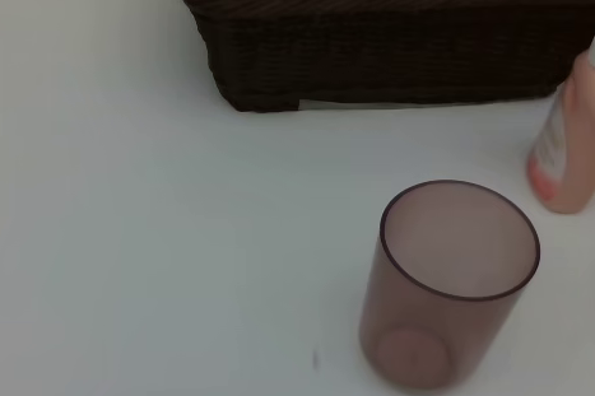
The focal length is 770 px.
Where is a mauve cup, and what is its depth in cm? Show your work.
Position in the image: (455, 261)
Edge pixels: (430, 388), (471, 183)
Size in the image = √((471 − 430)² + (388 − 183)²) = 209 px
Actual size ≈ 10.3 cm
Depth = focal length × actual size / size in the image = 770 × 10.3 / 209 = 37.9 cm
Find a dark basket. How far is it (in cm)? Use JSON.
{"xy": [292, 36], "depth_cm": 46.7}
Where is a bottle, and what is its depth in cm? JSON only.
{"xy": [594, 105], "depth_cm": 41.9}
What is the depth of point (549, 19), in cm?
47.0
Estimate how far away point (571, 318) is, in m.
0.43
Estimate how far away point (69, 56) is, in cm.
56.1
